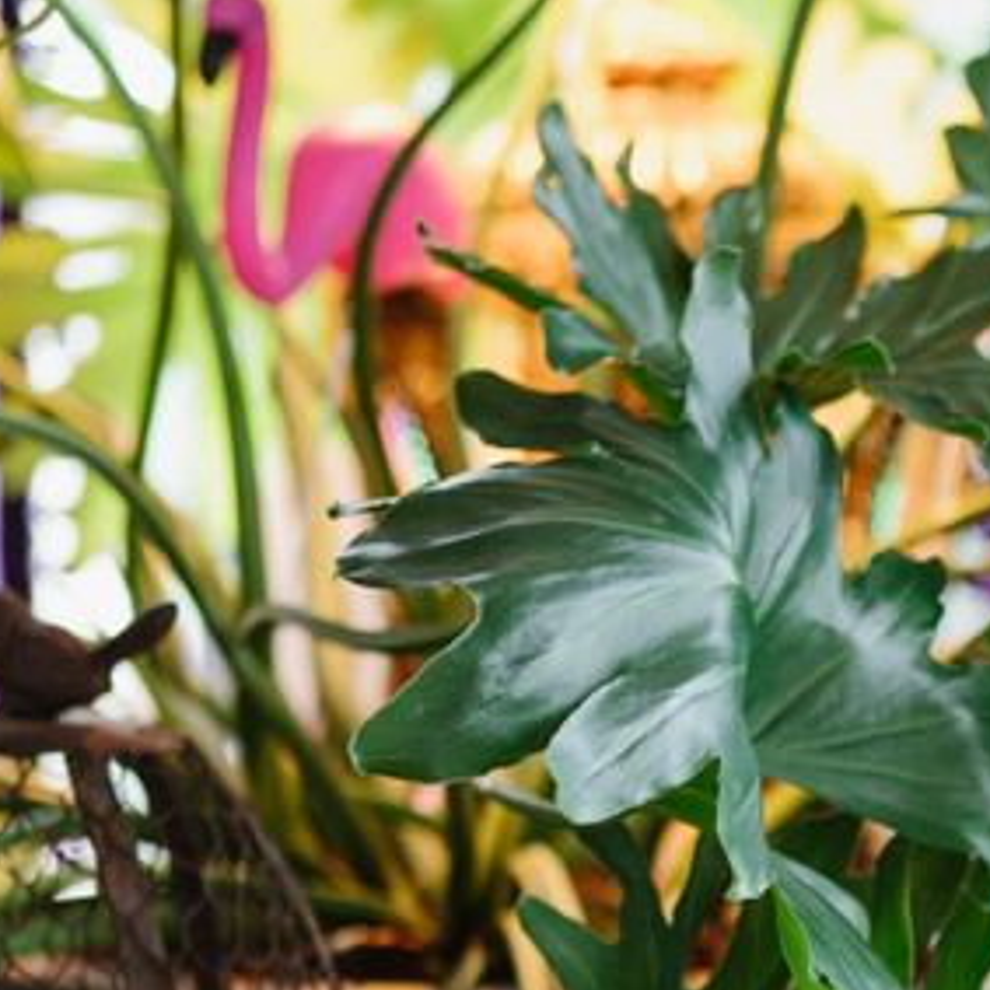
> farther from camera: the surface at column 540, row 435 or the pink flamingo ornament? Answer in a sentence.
In this photo, of the surface at column 540, row 435 and the pink flamingo ornament, the more distant one is the pink flamingo ornament.
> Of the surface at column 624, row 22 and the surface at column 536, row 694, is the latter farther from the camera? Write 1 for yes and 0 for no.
0
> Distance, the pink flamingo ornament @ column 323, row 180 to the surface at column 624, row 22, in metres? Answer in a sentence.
The distance separating the pink flamingo ornament @ column 323, row 180 and the surface at column 624, row 22 is roughly 0.16 meters.
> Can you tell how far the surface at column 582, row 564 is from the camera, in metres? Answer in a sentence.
The estimated depth of the surface at column 582, row 564 from the camera is 1.22 meters.
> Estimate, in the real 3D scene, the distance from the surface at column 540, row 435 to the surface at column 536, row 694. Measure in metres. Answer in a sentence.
The segment joining the surface at column 540, row 435 and the surface at column 536, row 694 has a length of 0.09 meters.
